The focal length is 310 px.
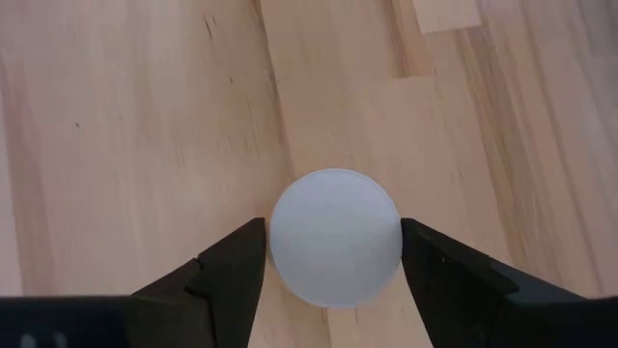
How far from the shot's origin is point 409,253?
9.7 cm

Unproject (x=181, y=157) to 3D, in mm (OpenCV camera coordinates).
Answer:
(-66, -10, 163)

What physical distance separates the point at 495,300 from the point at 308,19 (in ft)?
0.56

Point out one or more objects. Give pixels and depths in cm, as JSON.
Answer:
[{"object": "white cap", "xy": [335, 237], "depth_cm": 10.2}]

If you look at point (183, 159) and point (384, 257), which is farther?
point (183, 159)

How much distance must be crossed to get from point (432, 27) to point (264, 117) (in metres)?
0.12

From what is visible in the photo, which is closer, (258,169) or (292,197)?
(292,197)

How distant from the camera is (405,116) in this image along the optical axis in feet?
0.59

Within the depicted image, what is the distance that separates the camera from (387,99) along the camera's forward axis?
0.590 ft

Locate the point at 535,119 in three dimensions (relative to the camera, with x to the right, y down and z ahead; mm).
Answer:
(139, -35, 189)

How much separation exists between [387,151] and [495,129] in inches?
2.73

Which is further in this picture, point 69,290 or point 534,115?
point 534,115

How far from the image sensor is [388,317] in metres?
0.17

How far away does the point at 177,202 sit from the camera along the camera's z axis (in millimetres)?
160

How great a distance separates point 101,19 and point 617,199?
315mm

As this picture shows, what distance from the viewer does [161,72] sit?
0.547 ft

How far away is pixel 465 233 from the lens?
175 mm

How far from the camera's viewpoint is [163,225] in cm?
15.7
